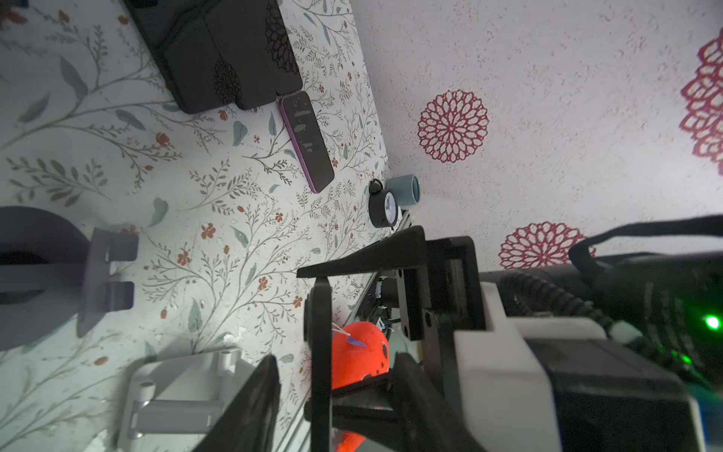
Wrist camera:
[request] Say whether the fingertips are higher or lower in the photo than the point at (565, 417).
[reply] higher
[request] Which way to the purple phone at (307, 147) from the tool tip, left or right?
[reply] left
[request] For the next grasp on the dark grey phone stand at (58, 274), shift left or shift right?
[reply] left
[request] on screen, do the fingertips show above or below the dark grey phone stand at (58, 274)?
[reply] below
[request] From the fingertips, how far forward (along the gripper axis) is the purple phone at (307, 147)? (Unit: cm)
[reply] about 35.6 cm
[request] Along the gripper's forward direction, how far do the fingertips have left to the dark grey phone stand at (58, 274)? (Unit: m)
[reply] about 0.078 m
